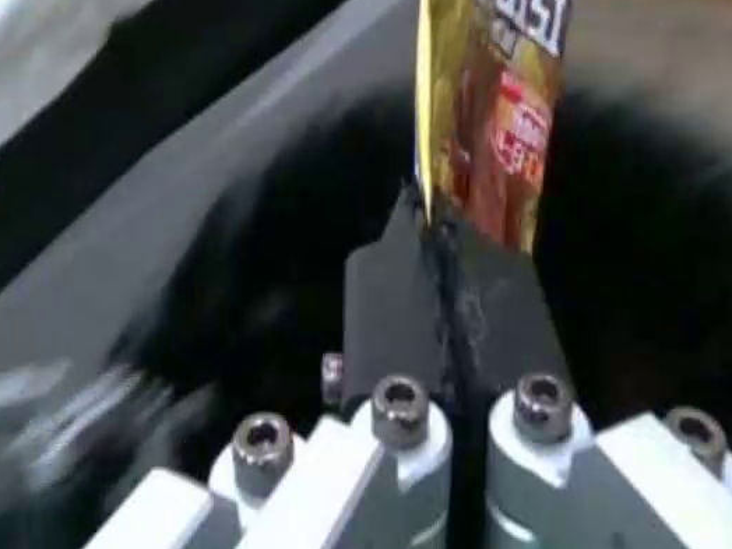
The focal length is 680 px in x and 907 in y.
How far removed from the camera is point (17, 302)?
0.632 metres

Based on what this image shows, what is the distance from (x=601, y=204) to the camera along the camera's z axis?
2.511 feet

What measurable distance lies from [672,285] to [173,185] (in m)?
0.506

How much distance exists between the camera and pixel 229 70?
71.5cm

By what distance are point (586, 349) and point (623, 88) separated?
348 millimetres

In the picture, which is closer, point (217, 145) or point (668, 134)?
point (217, 145)

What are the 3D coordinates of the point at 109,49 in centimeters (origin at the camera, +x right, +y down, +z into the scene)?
(-23.5, -15.5, 61.4)

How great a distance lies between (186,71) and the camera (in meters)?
0.683

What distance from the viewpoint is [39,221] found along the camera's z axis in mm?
629

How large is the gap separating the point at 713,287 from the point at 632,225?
4.00 inches

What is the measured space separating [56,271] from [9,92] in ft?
0.506

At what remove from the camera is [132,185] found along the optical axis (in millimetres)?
678

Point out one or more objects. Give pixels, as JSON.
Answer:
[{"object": "yellow-brown snack wrapper", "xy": [493, 21]}]

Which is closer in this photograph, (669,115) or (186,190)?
(186,190)

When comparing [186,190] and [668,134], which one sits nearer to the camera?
[186,190]

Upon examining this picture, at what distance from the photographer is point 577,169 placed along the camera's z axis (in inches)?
31.90

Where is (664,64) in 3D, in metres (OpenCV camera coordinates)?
(0.393, -0.208, 0.884)

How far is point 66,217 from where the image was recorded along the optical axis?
0.646 metres
